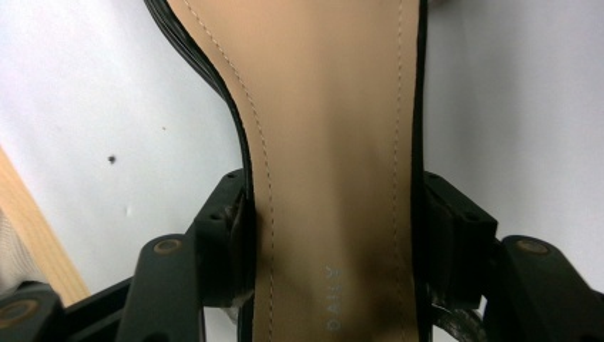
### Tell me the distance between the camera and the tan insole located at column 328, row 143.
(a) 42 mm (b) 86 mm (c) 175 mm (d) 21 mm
(b)

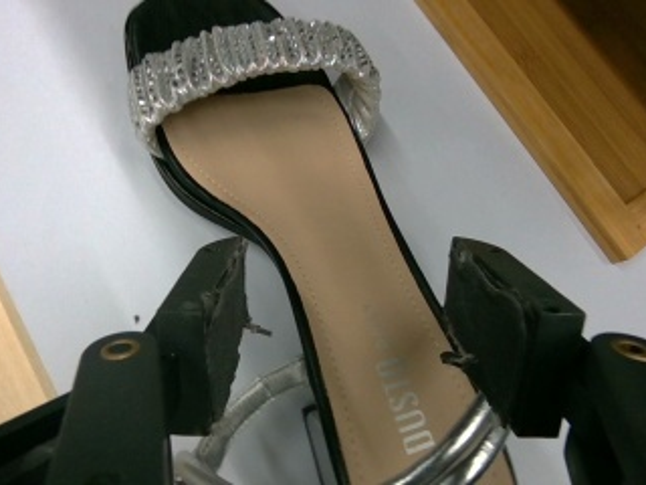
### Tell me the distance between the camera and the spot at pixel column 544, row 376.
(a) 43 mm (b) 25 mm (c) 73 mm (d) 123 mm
(c)

